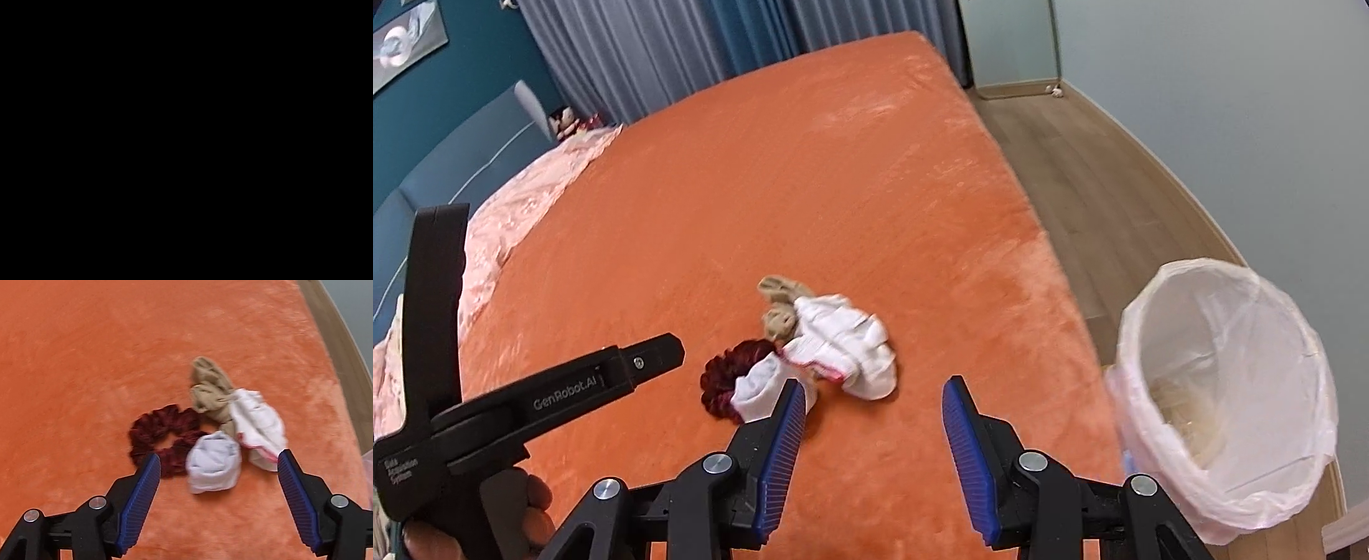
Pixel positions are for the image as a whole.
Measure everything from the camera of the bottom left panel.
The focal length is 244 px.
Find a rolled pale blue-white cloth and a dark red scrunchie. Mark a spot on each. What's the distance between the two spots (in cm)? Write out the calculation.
Rolled pale blue-white cloth: pixel (213, 468), depth ≈ 20.2 cm
Dark red scrunchie: pixel (161, 438), depth ≈ 25.9 cm
Difference in the image plane ≈ 5.9 cm
Depth difference = 25.9 - 20.2 = 5.7 cm
Distance = √(difference in the image plane² + depth difference²) = √(5.9² + 5.7²) = 8.2 cm
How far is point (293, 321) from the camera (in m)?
0.466
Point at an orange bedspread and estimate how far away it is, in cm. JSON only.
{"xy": [59, 312], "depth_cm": 31.8}
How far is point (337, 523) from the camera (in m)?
0.065
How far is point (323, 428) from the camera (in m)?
0.333
